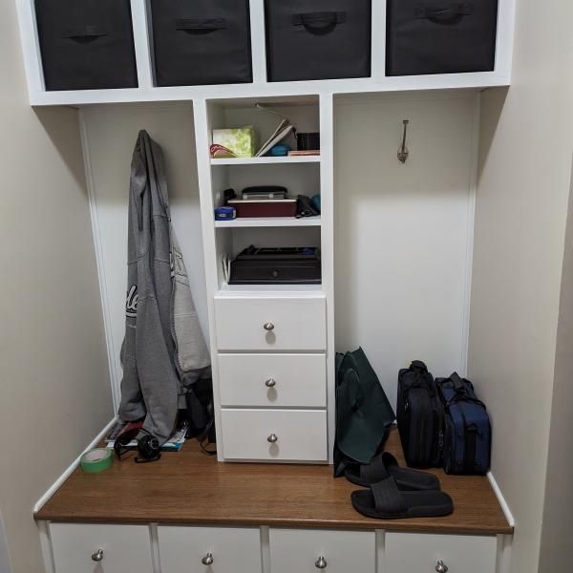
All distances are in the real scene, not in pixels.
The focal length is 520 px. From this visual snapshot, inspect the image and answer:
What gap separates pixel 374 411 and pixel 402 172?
1.00 meters

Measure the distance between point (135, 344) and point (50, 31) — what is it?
1210mm

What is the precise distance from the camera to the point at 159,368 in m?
2.18

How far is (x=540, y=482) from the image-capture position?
1.43 metres

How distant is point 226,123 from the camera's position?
7.04ft

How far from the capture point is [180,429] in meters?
2.30

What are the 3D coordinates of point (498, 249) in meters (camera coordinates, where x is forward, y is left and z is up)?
(1.80, -0.74, 0.13)

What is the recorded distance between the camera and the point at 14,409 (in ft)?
5.48

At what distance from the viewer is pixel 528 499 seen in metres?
1.53

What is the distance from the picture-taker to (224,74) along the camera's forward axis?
1.74 m

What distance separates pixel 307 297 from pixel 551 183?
879 mm

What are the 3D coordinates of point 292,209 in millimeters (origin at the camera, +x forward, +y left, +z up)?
(1993, -24, 297)

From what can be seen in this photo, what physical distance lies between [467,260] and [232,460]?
127 cm

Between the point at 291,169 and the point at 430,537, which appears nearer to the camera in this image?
the point at 430,537

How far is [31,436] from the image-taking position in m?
1.76

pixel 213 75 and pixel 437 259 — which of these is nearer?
pixel 213 75

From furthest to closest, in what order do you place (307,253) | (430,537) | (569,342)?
(307,253) → (430,537) → (569,342)

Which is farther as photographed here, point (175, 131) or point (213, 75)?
point (175, 131)

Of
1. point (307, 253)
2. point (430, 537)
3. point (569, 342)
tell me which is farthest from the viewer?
point (307, 253)

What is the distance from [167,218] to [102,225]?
0.33 meters

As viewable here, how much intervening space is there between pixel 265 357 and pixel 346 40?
115cm

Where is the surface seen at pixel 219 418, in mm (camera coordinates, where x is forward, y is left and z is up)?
(2053, 268, -527)

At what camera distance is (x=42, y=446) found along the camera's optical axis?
183 cm
